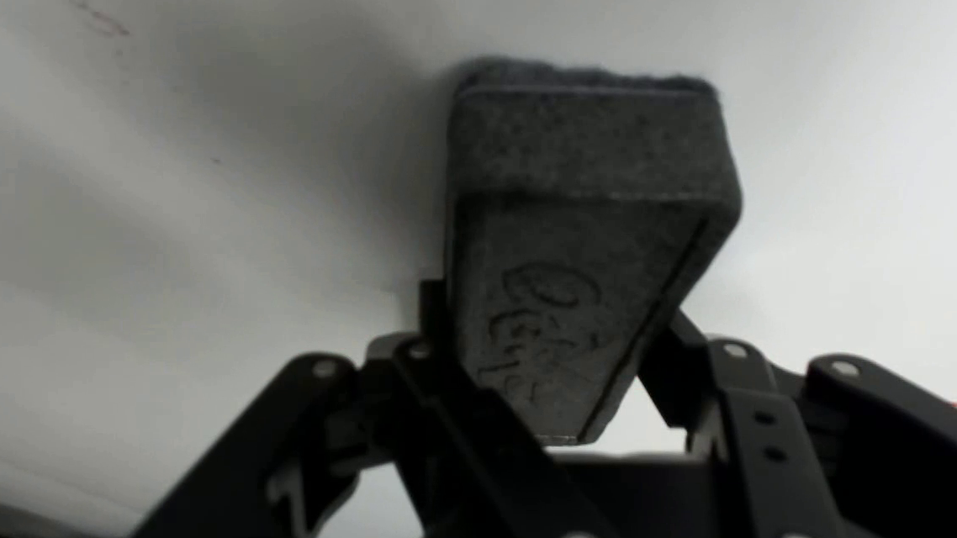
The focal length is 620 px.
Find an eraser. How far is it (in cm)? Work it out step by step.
Location: (595, 145)
Endpoints: (445, 250), (714, 257)
Apparent size = sqrt((714 - 445)^2 + (257 - 250)^2) = 269 px
True size: about 4.7 cm
Distance from the camera = focal length * true size / apparent size = 620 * 4.7 / 269 = 10.8 cm
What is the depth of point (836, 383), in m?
0.112
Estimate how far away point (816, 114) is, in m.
0.117
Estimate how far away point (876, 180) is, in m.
0.129
